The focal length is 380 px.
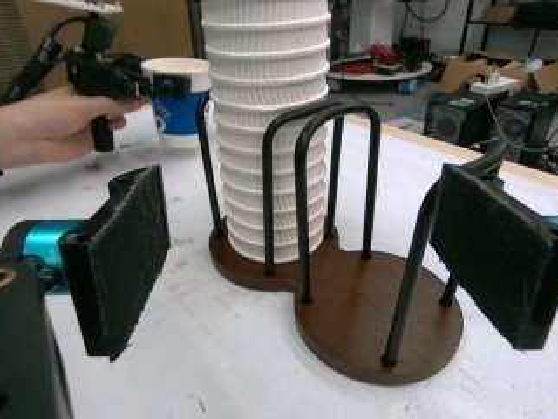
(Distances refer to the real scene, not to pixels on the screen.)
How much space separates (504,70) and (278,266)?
2.486 m

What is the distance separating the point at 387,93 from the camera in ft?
9.913

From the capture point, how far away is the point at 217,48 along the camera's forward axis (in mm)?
219

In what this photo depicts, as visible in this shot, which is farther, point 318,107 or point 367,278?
point 367,278

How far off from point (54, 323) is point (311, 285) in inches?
7.06

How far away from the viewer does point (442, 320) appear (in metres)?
0.240

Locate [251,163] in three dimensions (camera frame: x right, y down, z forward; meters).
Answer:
(-0.018, -0.030, 0.245)

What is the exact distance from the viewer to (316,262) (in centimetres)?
28.7

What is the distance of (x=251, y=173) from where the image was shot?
24.8 centimetres

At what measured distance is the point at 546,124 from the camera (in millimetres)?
1648

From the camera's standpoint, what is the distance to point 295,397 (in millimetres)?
210

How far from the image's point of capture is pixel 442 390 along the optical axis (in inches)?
8.34

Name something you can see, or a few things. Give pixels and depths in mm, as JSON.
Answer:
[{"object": "dark wooden two-place holder", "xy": [353, 318], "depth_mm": 242}]

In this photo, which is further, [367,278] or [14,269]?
[367,278]

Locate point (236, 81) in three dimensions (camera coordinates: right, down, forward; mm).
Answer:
(-25, -74, 219)

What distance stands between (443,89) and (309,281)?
275.5cm

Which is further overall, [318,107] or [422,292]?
[422,292]

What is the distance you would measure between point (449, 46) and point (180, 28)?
8.148 feet
